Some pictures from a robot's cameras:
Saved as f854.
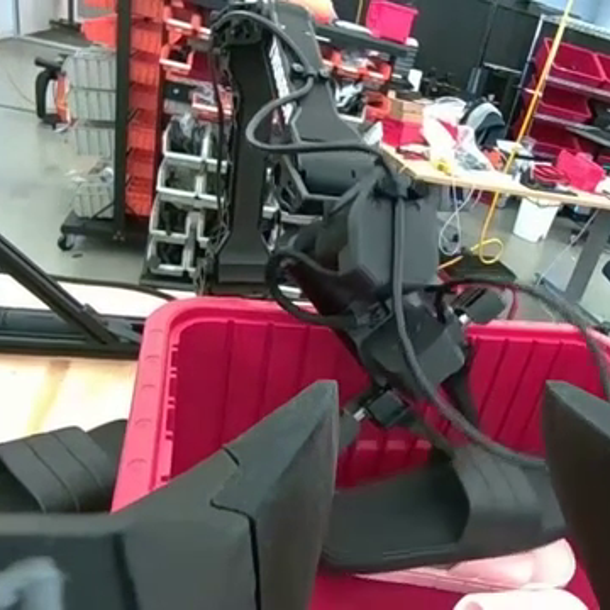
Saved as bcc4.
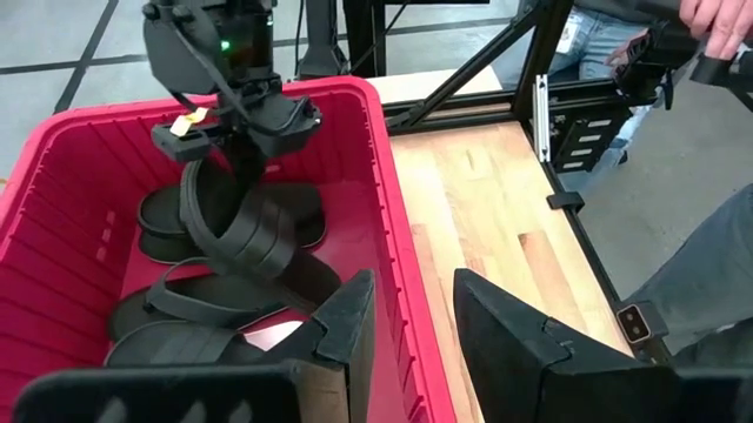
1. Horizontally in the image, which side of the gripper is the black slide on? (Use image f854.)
Right.
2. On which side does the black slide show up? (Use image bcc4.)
Left.
